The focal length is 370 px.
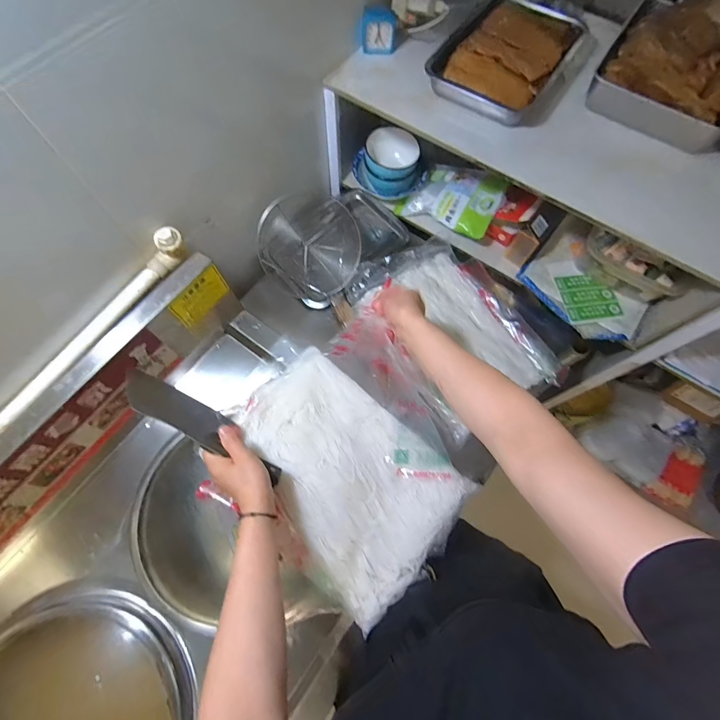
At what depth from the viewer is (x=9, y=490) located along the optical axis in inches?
19.71

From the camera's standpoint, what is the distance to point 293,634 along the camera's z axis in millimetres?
537

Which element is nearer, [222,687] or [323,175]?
[222,687]

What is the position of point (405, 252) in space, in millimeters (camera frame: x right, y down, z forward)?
(101, -239, 832)

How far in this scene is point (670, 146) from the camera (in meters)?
0.628

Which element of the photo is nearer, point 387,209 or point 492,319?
point 492,319

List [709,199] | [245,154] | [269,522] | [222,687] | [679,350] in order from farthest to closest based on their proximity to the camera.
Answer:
[245,154] → [679,350] → [709,199] → [269,522] → [222,687]

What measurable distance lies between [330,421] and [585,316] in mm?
567

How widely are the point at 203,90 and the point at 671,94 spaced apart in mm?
854

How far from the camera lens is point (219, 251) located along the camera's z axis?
2.611 feet

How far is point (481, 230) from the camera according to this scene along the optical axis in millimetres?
797

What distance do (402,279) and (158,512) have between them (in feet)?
2.048

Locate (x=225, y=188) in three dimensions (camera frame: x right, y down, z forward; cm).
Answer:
(-31.5, -40.2, 87.7)

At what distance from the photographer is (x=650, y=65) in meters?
0.633

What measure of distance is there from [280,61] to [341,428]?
76.7cm

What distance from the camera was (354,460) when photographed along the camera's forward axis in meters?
0.583

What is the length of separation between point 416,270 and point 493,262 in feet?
0.635

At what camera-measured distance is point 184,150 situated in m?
0.803

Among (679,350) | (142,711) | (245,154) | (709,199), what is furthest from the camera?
(245,154)

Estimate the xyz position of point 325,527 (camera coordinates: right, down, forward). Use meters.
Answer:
(-0.049, 0.241, 0.537)

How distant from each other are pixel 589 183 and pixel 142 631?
3.390 ft

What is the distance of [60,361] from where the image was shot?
533 millimetres
